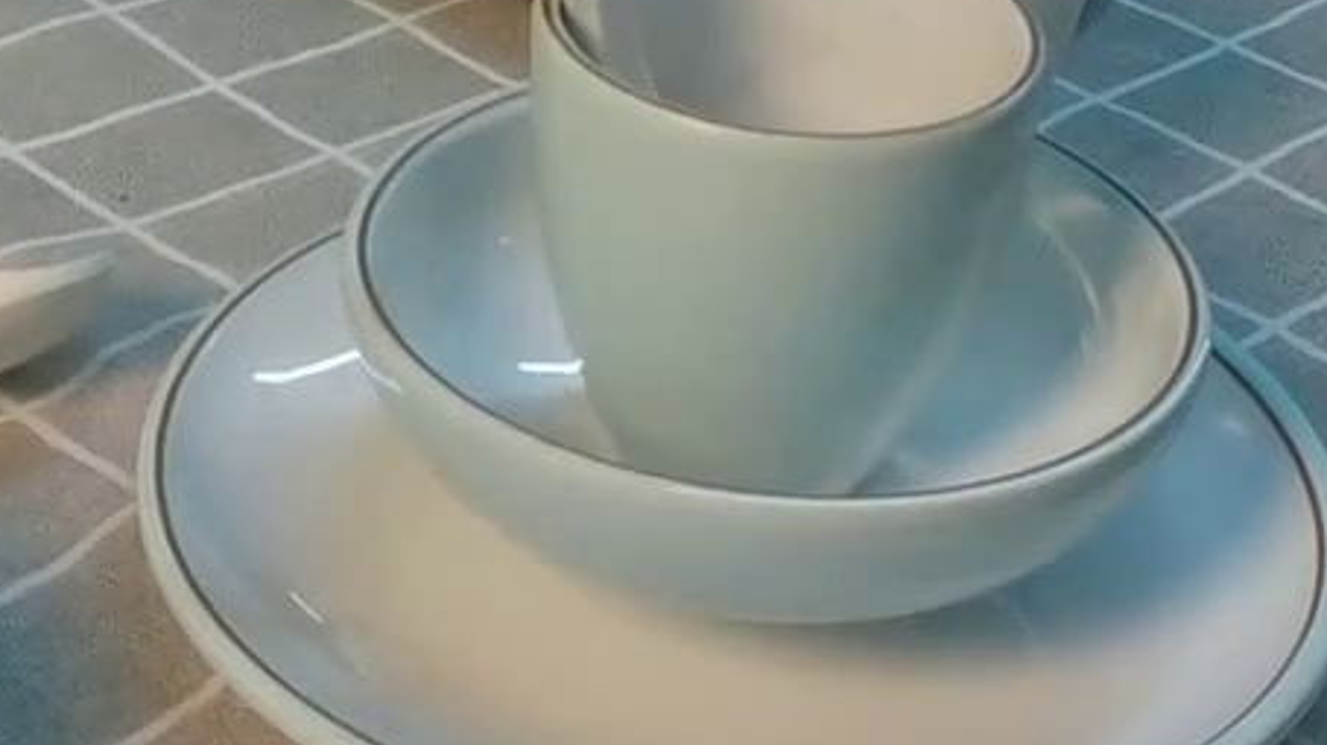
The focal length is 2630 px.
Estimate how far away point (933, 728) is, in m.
0.37
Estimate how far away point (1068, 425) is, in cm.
39.8
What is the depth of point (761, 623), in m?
0.38
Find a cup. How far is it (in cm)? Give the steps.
Pixel: (773, 203)
Opposite edges: (537, 171), (1004, 229)
Apparent size = √((1004 - 537)² + (229 - 171)²) = 471 px
True size ≈ 6.6 cm
Depth = focal length · true size / apparent size = 2630 · 6.6 / 471 = 36.9 cm
